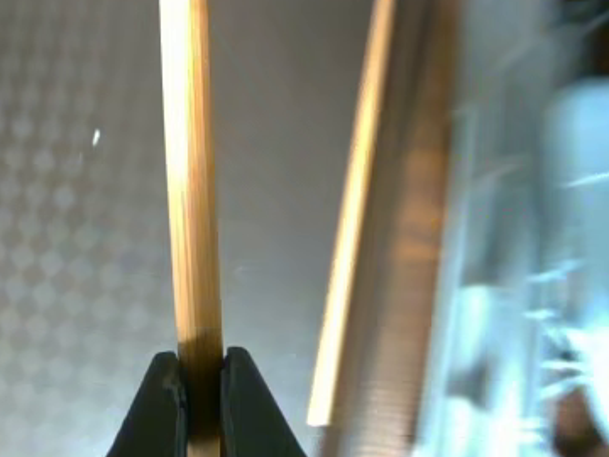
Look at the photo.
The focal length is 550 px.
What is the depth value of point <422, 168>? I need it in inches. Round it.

11 in

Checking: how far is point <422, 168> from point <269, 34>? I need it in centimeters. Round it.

10 cm

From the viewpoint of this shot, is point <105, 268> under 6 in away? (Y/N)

N

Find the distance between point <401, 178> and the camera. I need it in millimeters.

272 mm

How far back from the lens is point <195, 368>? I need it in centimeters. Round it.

9 cm

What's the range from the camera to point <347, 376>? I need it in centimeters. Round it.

27 cm

